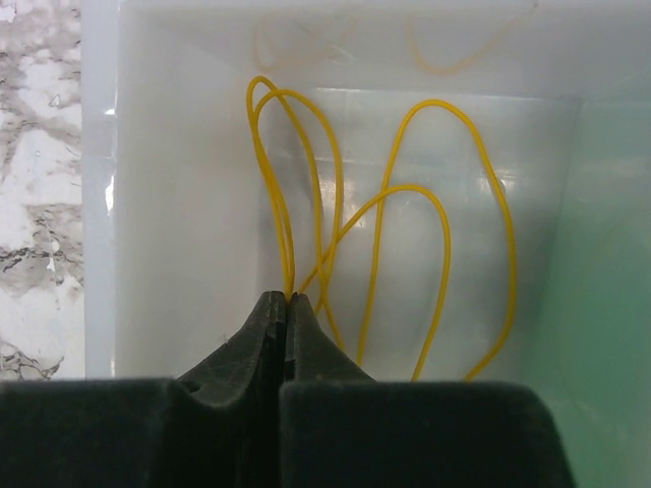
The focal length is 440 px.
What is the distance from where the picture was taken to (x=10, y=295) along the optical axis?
7.81 inches

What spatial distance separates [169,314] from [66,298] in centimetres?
11.5

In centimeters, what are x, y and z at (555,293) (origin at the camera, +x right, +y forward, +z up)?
(7.3, 14.3, -1.6)

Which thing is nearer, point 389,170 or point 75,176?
point 389,170

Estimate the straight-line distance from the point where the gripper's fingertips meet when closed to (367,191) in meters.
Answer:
0.047

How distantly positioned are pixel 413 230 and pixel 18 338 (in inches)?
7.46

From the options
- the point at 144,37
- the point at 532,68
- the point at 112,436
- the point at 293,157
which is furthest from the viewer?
the point at 293,157

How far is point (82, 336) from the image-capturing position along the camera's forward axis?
192 mm

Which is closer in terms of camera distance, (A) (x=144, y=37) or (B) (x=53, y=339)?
(A) (x=144, y=37)

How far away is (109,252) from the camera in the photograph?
0.090 meters

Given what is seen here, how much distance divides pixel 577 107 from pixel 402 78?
5.4 centimetres

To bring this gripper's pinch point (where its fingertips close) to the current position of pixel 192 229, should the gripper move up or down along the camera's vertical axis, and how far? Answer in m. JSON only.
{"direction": "up", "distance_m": 0.024}

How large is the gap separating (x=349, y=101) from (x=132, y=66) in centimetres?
8.0

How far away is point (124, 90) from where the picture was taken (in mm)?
85

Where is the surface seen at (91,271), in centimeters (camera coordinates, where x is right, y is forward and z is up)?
(-5.0, 9.1, -0.6)

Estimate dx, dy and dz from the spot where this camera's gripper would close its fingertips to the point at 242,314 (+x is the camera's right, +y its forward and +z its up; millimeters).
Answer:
(-17, 6, -5)

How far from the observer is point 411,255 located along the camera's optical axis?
154 mm

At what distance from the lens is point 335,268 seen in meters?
0.160

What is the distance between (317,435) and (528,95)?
0.137 metres

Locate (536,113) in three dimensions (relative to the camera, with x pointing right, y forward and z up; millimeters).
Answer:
(65, 139, 40)

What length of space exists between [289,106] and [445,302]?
0.285 ft

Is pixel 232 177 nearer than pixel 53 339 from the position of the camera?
Yes

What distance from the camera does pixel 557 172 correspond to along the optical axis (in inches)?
5.53

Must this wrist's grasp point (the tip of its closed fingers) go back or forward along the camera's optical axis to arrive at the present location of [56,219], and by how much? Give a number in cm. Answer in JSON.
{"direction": "forward", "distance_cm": 3.8}

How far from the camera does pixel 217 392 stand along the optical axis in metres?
0.069

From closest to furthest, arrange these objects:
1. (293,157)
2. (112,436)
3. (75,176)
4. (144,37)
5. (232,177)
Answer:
(112,436) < (144,37) < (232,177) < (293,157) < (75,176)

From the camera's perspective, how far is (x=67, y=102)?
176mm
